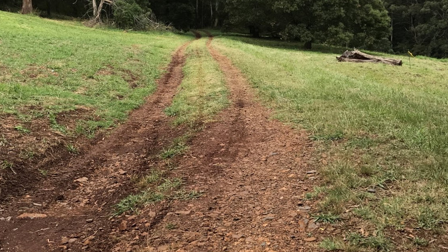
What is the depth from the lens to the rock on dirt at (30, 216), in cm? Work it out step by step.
Edges: (18, 216), (46, 216)
Real size parallel to the image plane ≈ 33.0 cm
Apparent size = 46 − 18 = 28 px
Focal length ≈ 370 px
Distance from the camera = focal length × real size / apparent size = 370 × 33.0 / 28 = 436.1 cm
